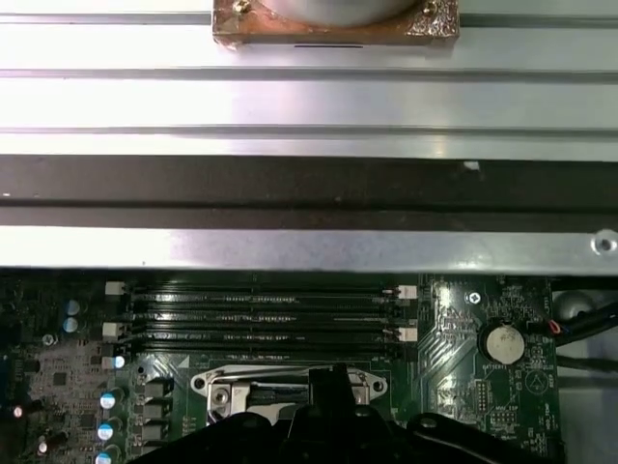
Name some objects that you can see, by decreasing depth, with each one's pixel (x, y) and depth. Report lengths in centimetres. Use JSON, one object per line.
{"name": "copper heatsink block", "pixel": [235, 22], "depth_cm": 24.2}
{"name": "black cable", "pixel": [592, 364], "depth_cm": 21.7}
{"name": "black cable", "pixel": [585, 326], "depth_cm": 21.2}
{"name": "green computer motherboard", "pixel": [98, 367], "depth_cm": 20.2}
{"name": "silver capacitor", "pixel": [70, 325], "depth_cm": 19.7}
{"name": "silver capacitor", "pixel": [51, 443], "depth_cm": 19.3}
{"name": "silver capacitor", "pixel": [20, 411], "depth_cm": 18.9}

